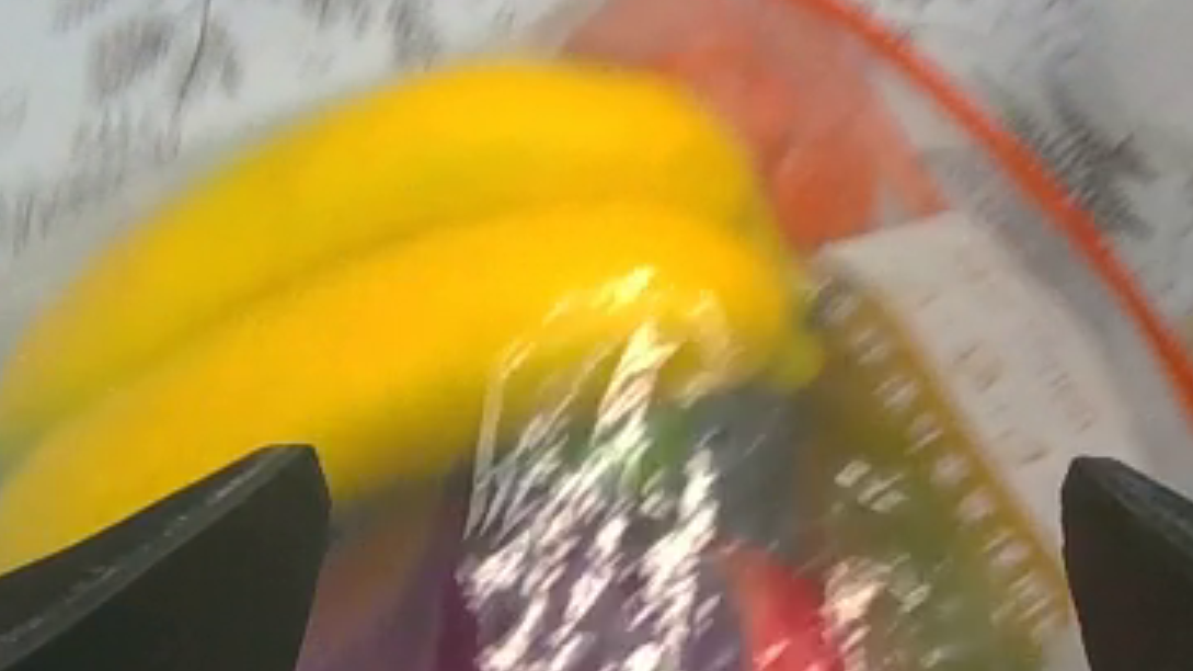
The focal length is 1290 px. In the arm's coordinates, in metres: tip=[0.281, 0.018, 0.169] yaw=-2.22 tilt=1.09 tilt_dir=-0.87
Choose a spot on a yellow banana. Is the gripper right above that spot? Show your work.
Yellow banana: pixel (386, 363)
Going straight down, the gripper lands at: (568, 498)
Error right in the picture ≈ -0.027 m
Error up in the picture ≈ 0.020 m
Picture right, in the arm's axes = (cos(yaw), sin(yaw)) = (cos(-2.22), sin(-2.22)) = (-0.605, -0.797)
Picture up, in the arm's axes = (-sin(yaw), cos(yaw)) = (0.797, -0.605)
Move = error right × picture right + error up × picture up = -0.027 × (-0.605, -0.797) + 0.020 × (0.797, -0.605) = (0.032, 0.009) m
Goal = tip + move = (0.281, 0.018) + (0.032, 0.009) = (0.313, 0.027) m
Length of the move = √(0.032² + 0.009²) = 0.033 m
Lined up (within 0.02 m)? 0.033 ≥ 0.02, so no
